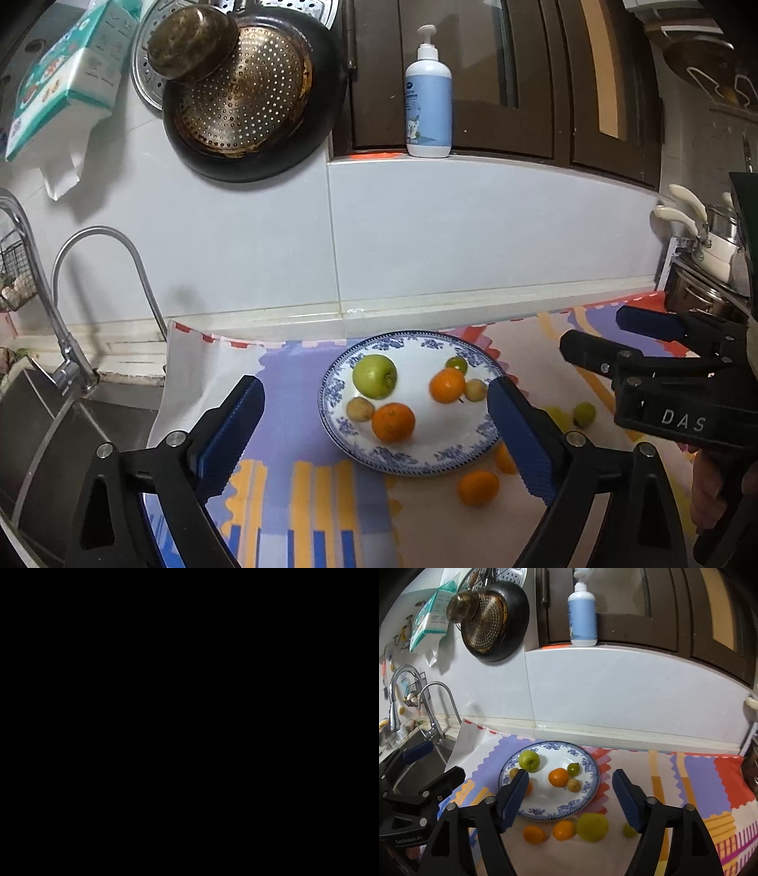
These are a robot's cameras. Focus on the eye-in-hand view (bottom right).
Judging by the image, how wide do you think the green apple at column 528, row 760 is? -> 4.9 cm
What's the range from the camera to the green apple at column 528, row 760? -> 29.7 cm
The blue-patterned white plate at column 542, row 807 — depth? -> 23.6 cm
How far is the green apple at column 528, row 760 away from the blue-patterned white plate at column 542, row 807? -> 10.5 cm
